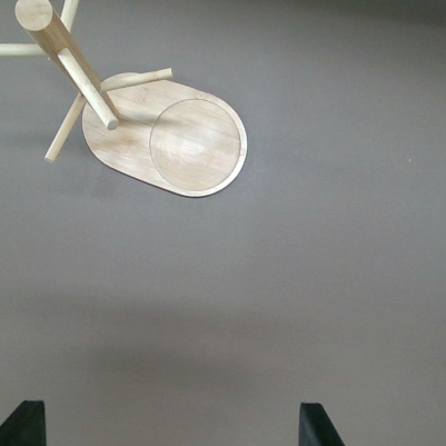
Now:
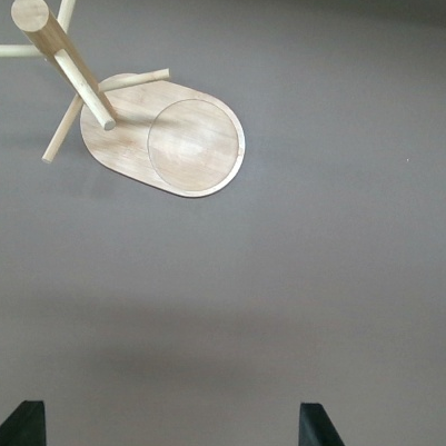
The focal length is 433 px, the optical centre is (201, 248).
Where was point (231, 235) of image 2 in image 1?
[233, 235]
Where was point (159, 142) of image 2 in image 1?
[161, 142]
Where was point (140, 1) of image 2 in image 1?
[143, 0]
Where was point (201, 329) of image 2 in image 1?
[203, 329]
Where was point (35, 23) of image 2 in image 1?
[38, 22]
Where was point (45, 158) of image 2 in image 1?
[47, 157]
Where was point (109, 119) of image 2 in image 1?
[112, 118]
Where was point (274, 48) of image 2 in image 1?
[276, 48]
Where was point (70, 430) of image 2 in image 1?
[71, 430]
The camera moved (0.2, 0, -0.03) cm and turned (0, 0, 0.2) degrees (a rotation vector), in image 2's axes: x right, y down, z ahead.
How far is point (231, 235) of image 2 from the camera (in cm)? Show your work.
Match in image 1: (233, 235)
Lens distortion: small
With the camera's turn undone = (233, 235) rotated by (0, 0, -0.2) degrees = (233, 235)
Shift in x = 233 - 231 = 2 px, too small to triangulate
Depth ≈ 58.4 cm
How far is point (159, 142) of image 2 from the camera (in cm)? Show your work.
Match in image 1: (161, 142)
Lens distortion: small
With the camera's turn undone = (161, 142) rotated by (0, 0, -0.2) degrees = (161, 142)
Shift in x = 161 - 159 = 2 px, too small to triangulate
Depth ≈ 56.3 cm
